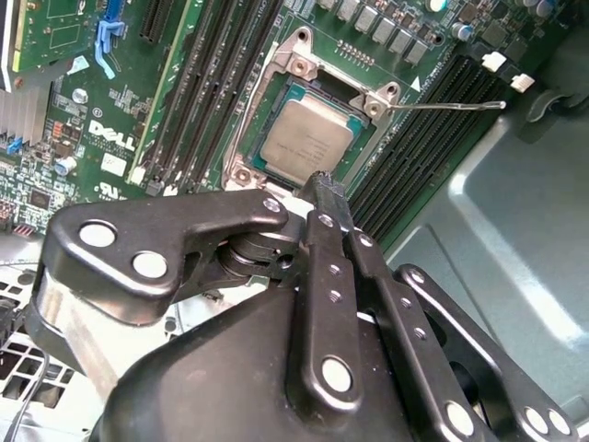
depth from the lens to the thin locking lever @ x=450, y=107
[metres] approx. 0.201 metres
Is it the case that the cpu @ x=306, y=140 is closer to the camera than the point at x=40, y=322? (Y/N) N
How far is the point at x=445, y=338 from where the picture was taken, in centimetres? approx. 10.9 centimetres
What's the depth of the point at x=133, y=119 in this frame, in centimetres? approx. 20.5 centimetres
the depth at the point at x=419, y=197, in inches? approx. 9.3 inches
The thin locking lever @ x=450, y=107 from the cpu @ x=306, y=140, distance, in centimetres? approx. 8.2 centimetres
